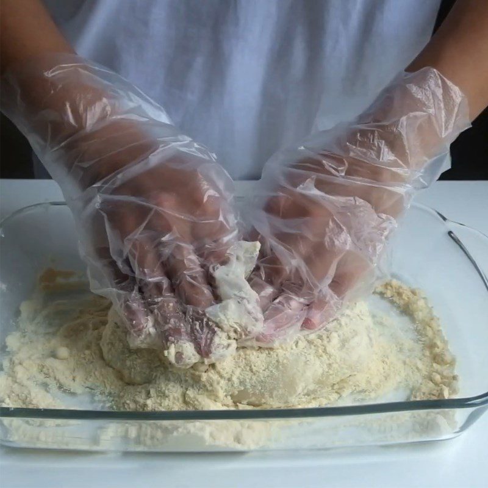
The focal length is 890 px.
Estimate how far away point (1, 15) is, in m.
0.619
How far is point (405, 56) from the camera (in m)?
0.699
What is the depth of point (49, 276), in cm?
67.0
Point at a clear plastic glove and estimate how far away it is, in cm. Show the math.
Location: (348, 202)
Edges: (250, 341), (440, 75)
Size in pixels = √((440 − 250)² + (341 − 75)²) = 327 px
Physical size ≈ 22.0 cm
Distance from the camera = focal length × physical size / size in pixels = 890 × 22.0 / 327 = 59.9 cm
